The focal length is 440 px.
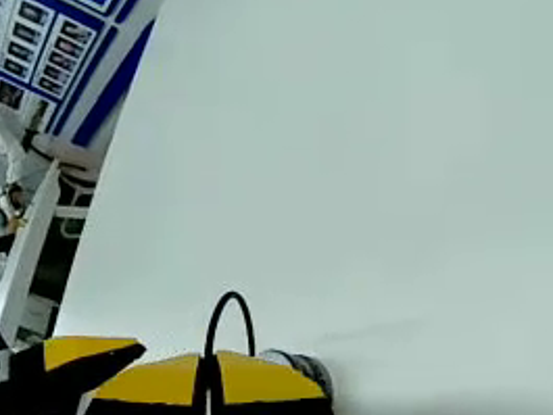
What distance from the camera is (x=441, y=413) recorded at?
0.12 m

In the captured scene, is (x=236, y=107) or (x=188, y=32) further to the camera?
(x=188, y=32)

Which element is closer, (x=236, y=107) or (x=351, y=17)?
(x=351, y=17)

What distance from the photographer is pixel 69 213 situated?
1931 millimetres

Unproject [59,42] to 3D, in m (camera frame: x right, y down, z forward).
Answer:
(-1.537, -1.161, 2.717)

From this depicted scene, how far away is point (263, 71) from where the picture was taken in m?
0.33

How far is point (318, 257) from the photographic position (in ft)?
0.67

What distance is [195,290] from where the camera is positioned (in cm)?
29.0

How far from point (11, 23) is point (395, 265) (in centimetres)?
329.8

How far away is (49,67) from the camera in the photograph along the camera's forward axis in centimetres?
293.3

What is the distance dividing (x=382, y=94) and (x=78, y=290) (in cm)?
51.1

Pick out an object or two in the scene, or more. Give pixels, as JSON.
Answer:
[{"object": "pinched ring", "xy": [228, 318]}]

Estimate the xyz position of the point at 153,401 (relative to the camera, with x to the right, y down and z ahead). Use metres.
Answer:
(-0.023, 0.040, 0.082)

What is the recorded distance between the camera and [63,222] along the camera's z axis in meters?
1.98

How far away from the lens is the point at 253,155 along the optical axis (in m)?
0.30

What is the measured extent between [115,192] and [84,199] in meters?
1.63

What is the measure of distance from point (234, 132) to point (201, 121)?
8.2 centimetres

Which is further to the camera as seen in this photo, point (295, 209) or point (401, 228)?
point (295, 209)
